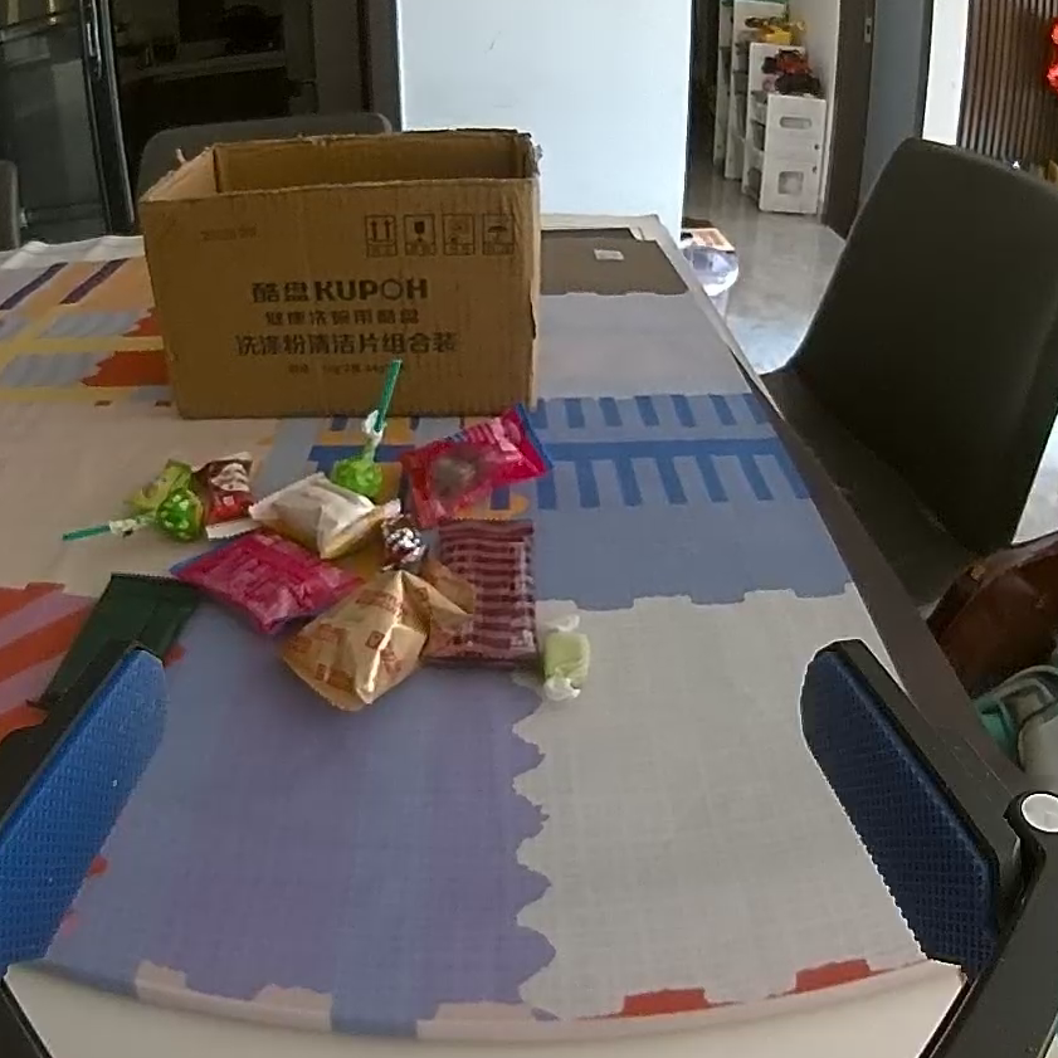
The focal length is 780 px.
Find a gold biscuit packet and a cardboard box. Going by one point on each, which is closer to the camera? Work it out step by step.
Gold biscuit packet: pixel (364, 645), depth ≈ 27.5 cm
Cardboard box: pixel (301, 266), depth ≈ 42.6 cm
Depths: 27.5 < 42.6
Closer: gold biscuit packet
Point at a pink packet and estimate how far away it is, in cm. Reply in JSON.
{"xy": [281, 583], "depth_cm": 32.7}
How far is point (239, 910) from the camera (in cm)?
20.7
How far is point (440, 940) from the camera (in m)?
0.200
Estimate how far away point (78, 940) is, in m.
0.187
